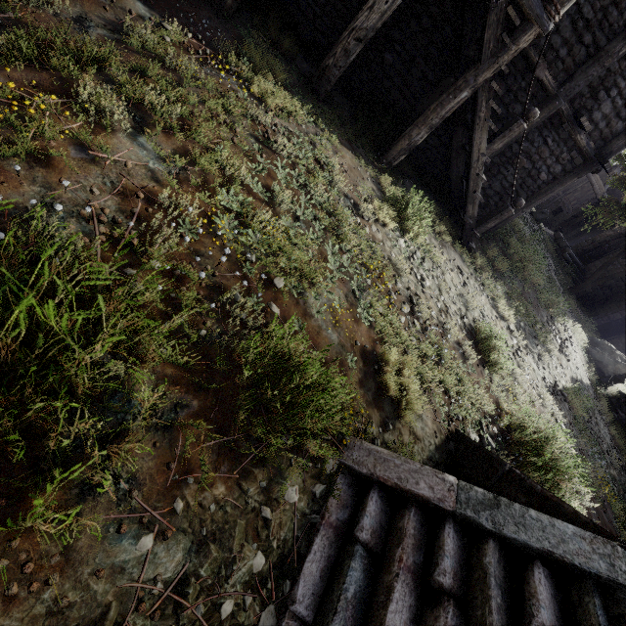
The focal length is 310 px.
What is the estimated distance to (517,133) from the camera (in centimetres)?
726

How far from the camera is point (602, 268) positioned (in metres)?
18.9

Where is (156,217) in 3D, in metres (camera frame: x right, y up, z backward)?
(-1.47, 0.89, -2.93)

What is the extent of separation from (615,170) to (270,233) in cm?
4720

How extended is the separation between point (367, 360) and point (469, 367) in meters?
2.91

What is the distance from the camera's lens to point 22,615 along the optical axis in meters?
1.47

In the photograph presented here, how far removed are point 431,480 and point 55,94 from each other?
16.1 feet

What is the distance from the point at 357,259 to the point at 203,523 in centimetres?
400

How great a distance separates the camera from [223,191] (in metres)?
3.61

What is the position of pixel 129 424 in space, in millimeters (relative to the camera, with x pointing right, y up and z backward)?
(-1217, -743, -2076)

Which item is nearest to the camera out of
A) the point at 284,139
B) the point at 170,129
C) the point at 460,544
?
the point at 460,544

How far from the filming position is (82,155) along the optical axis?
2727 mm

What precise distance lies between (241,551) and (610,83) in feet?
41.2

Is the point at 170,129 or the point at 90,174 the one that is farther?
the point at 170,129

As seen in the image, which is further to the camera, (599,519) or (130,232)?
(599,519)

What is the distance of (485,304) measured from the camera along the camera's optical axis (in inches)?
337

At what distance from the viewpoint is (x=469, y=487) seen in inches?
110

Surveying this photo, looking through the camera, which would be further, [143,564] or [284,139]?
[284,139]

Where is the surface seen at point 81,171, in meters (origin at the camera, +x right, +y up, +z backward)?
(-1.96, 1.20, -2.65)

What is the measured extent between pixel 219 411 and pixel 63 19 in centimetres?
507

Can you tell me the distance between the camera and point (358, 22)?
6133 mm

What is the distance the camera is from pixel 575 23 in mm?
7340

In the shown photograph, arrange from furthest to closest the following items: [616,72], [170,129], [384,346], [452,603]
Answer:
[616,72], [384,346], [170,129], [452,603]
